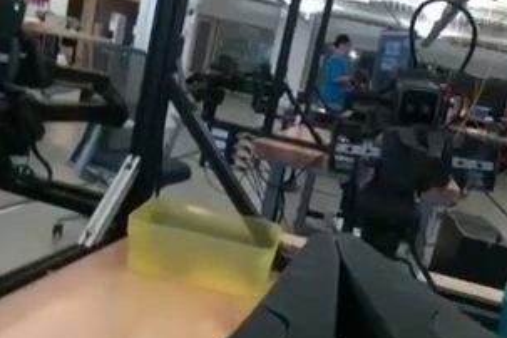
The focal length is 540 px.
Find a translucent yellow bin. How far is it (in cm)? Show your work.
Location: (201, 248)
Edge pixels: (128, 231), (272, 262)
Span in pixels = sqrt((272 - 128)^2 + (262 - 231)^2) = 147 px
Actual span ≈ 17.8 cm
Depth = focal length * actual span / span in pixels = 540 * 17.8 / 147 = 65.4 cm
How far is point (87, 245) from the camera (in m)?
0.708
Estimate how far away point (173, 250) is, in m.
0.654
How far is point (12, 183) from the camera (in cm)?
84.8
